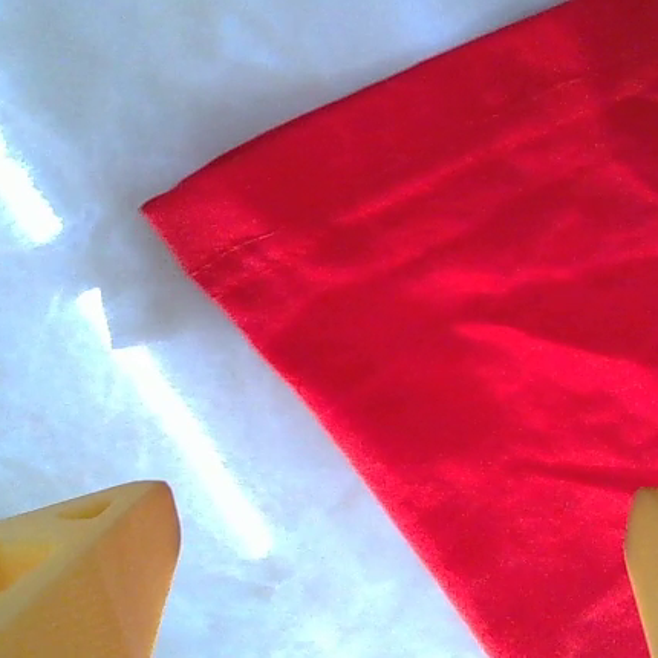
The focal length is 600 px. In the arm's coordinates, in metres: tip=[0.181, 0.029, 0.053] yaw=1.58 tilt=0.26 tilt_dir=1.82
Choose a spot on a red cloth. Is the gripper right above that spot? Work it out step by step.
Red cloth: at (571, 267)
Going straight down, the gripper lands at: (350, 374)
Error right in the image ≈ 0.051 m
Error up in the image ≈ 0.022 m
Image right, in the arm's axes = (cos(yaw), sin(yaw)) = (cos(1.58), sin(1.58)) = (-0.009, 1.000)
Image up, in the arm's axes = (-sin(yaw), cos(yaw)) = (-1.000, -0.009)
Move = error right * image right + error up * image up = 0.051 * (-0.009, 1.000) + 0.022 * (-1.000, -0.009) = (-0.022, 0.051) m
Goal = tip + move = (0.181, 0.029) + (-0.022, 0.051) = (0.159, 0.080) m
Distance to move = sqrt((-0.022)^2 + 0.051^2) = 0.056 m
Lined up (within 0.02 m)? 0.056 >= 0.02, so no
